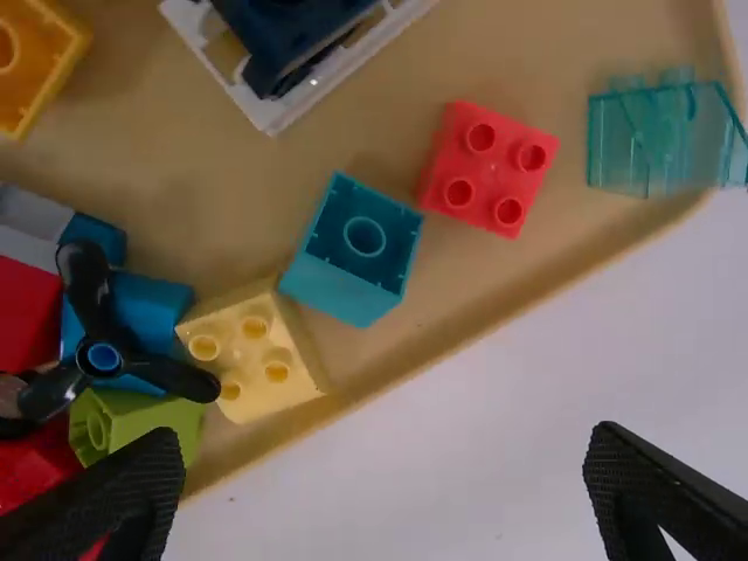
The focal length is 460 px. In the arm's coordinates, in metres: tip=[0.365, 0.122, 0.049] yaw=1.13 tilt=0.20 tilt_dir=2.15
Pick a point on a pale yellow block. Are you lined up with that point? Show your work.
Pale yellow block: pixel (254, 354)
Spot straight below the gripper: (364, 323)
Error right in the image ≈ -0.037 m
Error up in the image ≈ -0.002 m
Image right, in the arm's axes = (cos(yaw), sin(yaw)) = (cos(1.13), sin(1.13)) = (0.427, 0.904)
Image up, in the arm's axes = (-sin(yaw), cos(yaw)) = (-0.904, 0.427)
Move = error right · image right + error up · image up = -0.037 · (0.427, 0.904) + (-0.002) · (-0.904, 0.427) = (-0.014, -0.034) m
Goal = tip + move = (0.365, 0.122) + (-0.014, -0.034) = (0.351, 0.088) m
Distance to move = √((-0.014)² + (-0.034)²) = 0.037 m
Lined up (within 0.02 m)? 0.037 ≥ 0.02, so no
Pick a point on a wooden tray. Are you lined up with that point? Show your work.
Wooden tray: pixel (468, 331)
Spot straight below the gripper: (364, 323)
Error right in the image ≈ 0.037 m
Error up in the image ≈ -0.003 m
Image right, in the arm's axes = (cos(yaw), sin(yaw)) = (cos(1.13), sin(1.13)) = (0.427, 0.904)
Image up, in the arm's axes = (-sin(yaw), cos(yaw)) = (-0.904, 0.427)
Move = error right · image right + error up · image up = 0.037 · (0.427, 0.904) + (-0.003) · (-0.904, 0.427) = (0.019, 0.032) m
Goal = tip + move = (0.365, 0.122) + (0.019, 0.032) = (0.384, 0.154) m
Distance to move = √(0.019² + 0.032²) = 0.037 m
Lined up (within 0.02 m)? 0.037 ≥ 0.02, so no
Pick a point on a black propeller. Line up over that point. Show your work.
Black propeller: pixel (99, 357)
Spot straight below the gripper: (364, 323)
Error right in the image ≈ -0.080 m
Error up in the image ≈ 0.002 m
Image right, in the arm's axes = (cos(yaw), sin(yaw)) = (cos(1.13), sin(1.13)) = (0.427, 0.904)
Image up, in the arm's axes = (-sin(yaw), cos(yaw)) = (-0.904, 0.427)
Move = error right · image right + error up · image up = -0.080 · (0.427, 0.904) + 0.002 · (-0.904, 0.427) = (-0.036, -0.071) m
Goal = tip + move = (0.365, 0.122) + (-0.036, -0.071) = (0.329, 0.051) m
Distance to move = √((-0.036)² + (-0.071)²) = 0.080 m
Lined up already (within 0.02 m)? 0.080 ≥ 0.02, so no
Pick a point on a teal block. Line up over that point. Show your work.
Teal block: pixel (353, 263)
Spot straight below the gripper: (364, 323)
Error right in the image ≈ -0.004 m
Error up in the image ≈ 0.028 m
Image right, in the arm's axes = (cos(yaw), sin(yaw)) = (cos(1.13), sin(1.13)) = (0.427, 0.904)
Image up, in the arm's axes = (-sin(yaw), cos(yaw)) = (-0.904, 0.427)
Move = error right · image right + error up · image up = -0.004 · (0.427, 0.904) + 0.028 · (-0.904, 0.427) = (-0.027, 0.008) m
Goal = tip + move = (0.365, 0.122) + (-0.027, 0.008) = (0.338, 0.130) m
Distance to move = √((-0.027)² + 0.008²) = 0.028 m
Lined up already (within 0.02 m)? 0.028 ≥ 0.02, so no
